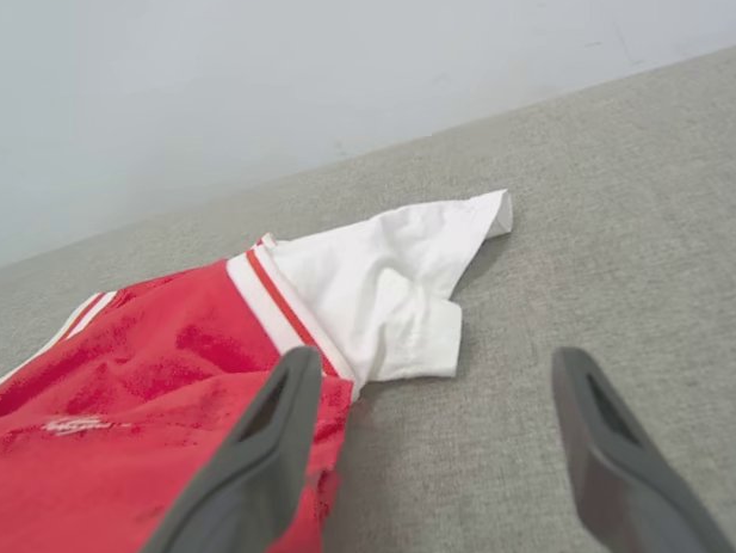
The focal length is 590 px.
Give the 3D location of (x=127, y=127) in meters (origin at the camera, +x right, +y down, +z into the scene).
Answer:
(-0.224, -0.138, 0.580)

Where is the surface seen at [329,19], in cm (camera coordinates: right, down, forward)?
(-3.0, -21.4, 51.1)

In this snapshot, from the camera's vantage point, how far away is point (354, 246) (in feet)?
0.786

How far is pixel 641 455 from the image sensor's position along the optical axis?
74 millimetres

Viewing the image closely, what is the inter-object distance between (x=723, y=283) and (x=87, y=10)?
536 millimetres

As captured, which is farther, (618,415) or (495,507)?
(495,507)

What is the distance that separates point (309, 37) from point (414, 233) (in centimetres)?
33.5

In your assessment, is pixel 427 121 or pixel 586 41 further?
pixel 427 121

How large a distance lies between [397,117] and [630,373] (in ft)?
1.373

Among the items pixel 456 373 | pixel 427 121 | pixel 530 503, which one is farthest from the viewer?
pixel 427 121

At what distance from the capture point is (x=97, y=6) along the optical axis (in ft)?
1.711

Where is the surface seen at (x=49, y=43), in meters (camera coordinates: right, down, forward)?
(-0.273, -0.200, 0.542)

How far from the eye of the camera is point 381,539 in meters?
0.165

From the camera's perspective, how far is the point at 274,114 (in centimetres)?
56.0

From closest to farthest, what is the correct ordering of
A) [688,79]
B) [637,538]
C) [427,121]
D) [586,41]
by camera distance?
[637,538]
[688,79]
[586,41]
[427,121]

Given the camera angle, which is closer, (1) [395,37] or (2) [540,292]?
(2) [540,292]

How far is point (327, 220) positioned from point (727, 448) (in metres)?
0.230

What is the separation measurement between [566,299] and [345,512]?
110 millimetres

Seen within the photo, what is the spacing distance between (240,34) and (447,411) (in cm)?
43.7

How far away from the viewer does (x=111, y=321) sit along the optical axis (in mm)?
268

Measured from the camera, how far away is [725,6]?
1.543ft

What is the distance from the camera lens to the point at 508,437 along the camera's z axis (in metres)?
0.174

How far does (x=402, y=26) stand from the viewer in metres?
0.507
